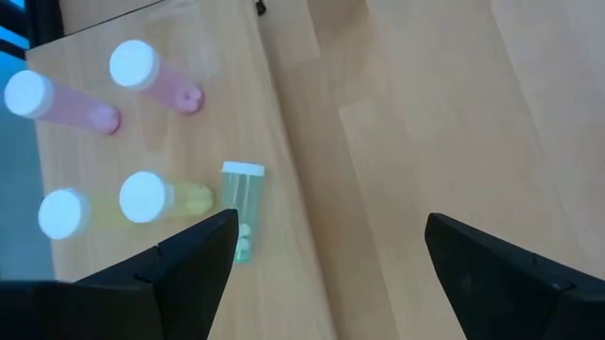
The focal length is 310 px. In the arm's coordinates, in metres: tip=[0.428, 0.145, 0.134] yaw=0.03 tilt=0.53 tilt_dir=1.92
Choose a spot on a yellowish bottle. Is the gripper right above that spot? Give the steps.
Yellowish bottle: at (156, 199)
Going straight down, the gripper lands at: (350, 222)
Error right in the image ≈ -0.093 m
Error up in the image ≈ 0.013 m
Image right, in the arm's axes = (cos(yaw), sin(yaw)) = (cos(0.03), sin(0.03)) = (1.000, 0.030)
Image up, in the arm's axes = (-sin(yaw), cos(yaw)) = (-0.030, 1.000)
Move = error right × image right + error up × image up = -0.093 × (1.000, 0.030) + 0.013 × (-0.030, 1.000) = (-0.093, 0.010) m
Target = tip + move = (0.428, 0.145) + (-0.093, 0.010) = (0.335, 0.155) m
Length of the move = √((-0.093)² + 0.010²) = 0.094 m
Lined up (within 0.02 m)? 0.094 ≥ 0.02, so no
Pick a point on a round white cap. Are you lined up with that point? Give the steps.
Round white cap: at (135, 58)
Going straight down, the gripper lands at: (350, 222)
Error right in the image ≈ -0.107 m
Error up in the image ≈ 0.089 m
Image right, in the arm's axes = (cos(yaw), sin(yaw)) = (cos(0.03), sin(0.03)) = (1.000, 0.030)
Image up, in the arm's axes = (-sin(yaw), cos(yaw)) = (-0.030, 1.000)
Move = error right × image right + error up × image up = -0.107 × (1.000, 0.030) + 0.089 × (-0.030, 1.000) = (-0.110, 0.086) m
Target = tip + move = (0.428, 0.145) + (-0.110, 0.086) = (0.318, 0.231) m
Length of the move = √((-0.110)² + 0.086²) = 0.140 m
Lined up (within 0.02 m)? 0.140 ≥ 0.02, so no
